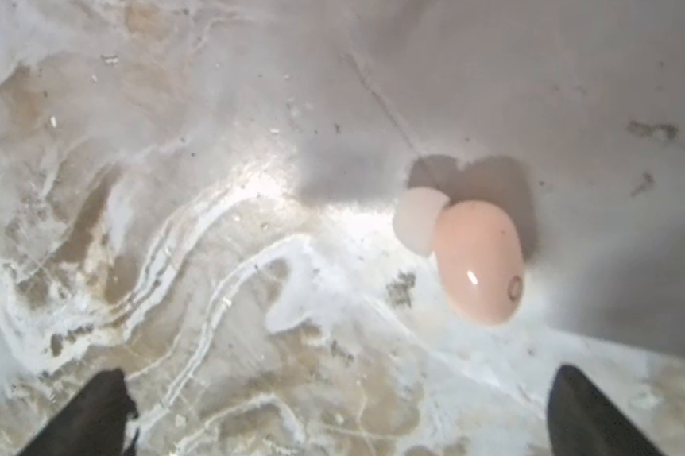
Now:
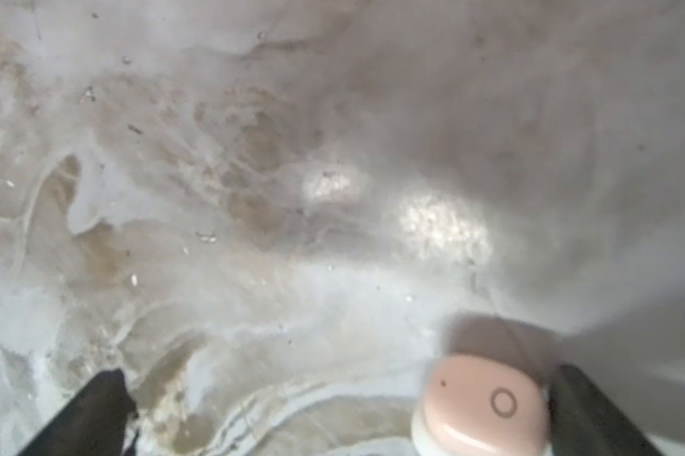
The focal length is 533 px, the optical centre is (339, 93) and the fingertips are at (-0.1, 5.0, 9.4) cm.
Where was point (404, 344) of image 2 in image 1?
[289, 131]
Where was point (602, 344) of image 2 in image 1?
[453, 86]
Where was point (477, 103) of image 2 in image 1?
out of view
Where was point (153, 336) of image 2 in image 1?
[76, 179]
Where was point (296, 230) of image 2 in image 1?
[184, 32]
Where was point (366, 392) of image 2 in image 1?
[263, 192]
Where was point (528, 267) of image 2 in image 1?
[380, 20]
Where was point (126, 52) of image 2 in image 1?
out of view
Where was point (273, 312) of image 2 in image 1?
[175, 125]
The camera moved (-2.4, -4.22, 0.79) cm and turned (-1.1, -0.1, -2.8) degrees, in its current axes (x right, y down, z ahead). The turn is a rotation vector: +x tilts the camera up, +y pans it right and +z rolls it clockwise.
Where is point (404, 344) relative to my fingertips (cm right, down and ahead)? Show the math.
Match in image 1: (289, 131)
Lens distortion: small
Corrected for the turn = (289, 131) rotated by (1.1, 0.1, 2.8) degrees = (288, 118)
Disparity in y = 118 - 344 = -226 px
Pixels from centre = 118 - 93 = 25 px
Depth = (focal length * move down - pixels from centre * move ahead) / disparity = (533 * (-4.22) - 25 * 0.79) / (-226) = (-2249.26 - 19.75) / (-226) = -2269.01 / (-226) = 10.0 cm
Right of the camera: about 1.2 cm
Down from the camera: about 4.4 cm
From the fingertips = (right, down, depth) - fingertips = (1.2, 4.4, 10.0) - (-0.1, 5.0, 9.4) = (1.3, -0.6, 0.6) cm
Would closing now pinch that exact spot? maybe
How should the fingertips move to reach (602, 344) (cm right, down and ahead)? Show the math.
Match in image 1: (453, 86)
Lens distortion: small
Corrected for the turn = (453, 86) rotated by (1.1, 0.1, 2.8) degrees = (454, 81)
Disparity in y = 81 - 344 = -263 px
Pixels from centre = 81 - 93 = -12 px
Depth = (focal length * move down - pixels from centre * move ahead) / disparity = (533 * (-4.22) - (-12) * 0.79) / (-263) = (-2249.26 - (-9.48)) / (-263) = -2239.78 / (-263) = 8.5 cm
Right of the camera: about 4.2 cm
Down from the camera: about 3.8 cm
From the fingertips = (right, down, depth) - fingertips = (4.2, 3.8, 8.5) - (-0.1, 5.0, 9.4) = (4.3, -1.2, -0.9) cm
Would closing now pinch that exact spot? maybe
